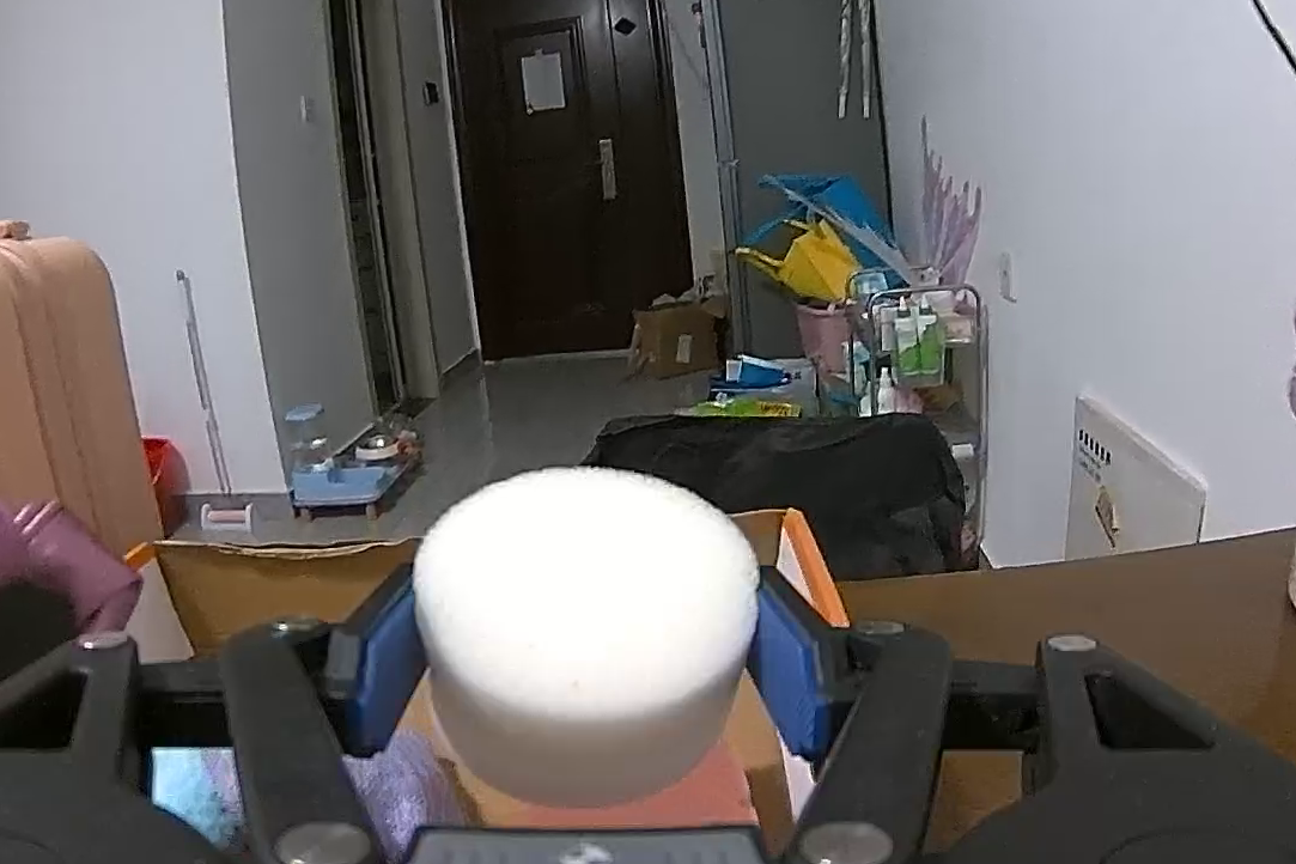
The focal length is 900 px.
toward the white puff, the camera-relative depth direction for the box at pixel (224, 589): closer
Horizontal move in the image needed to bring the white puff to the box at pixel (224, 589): left.
